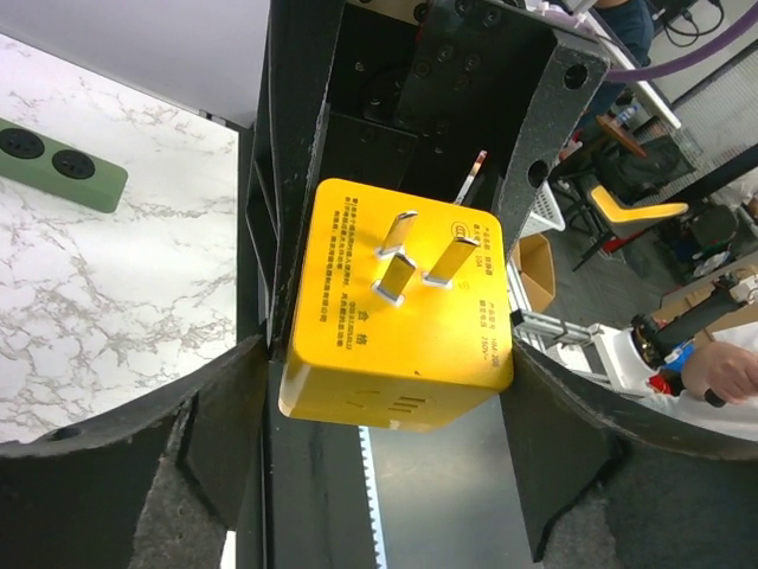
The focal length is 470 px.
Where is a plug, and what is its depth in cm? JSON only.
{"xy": [397, 337], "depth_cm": 11.9}
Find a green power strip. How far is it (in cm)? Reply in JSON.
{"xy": [62, 166], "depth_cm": 45.7}
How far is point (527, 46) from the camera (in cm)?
15.3
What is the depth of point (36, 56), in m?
0.536
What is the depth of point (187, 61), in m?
0.652
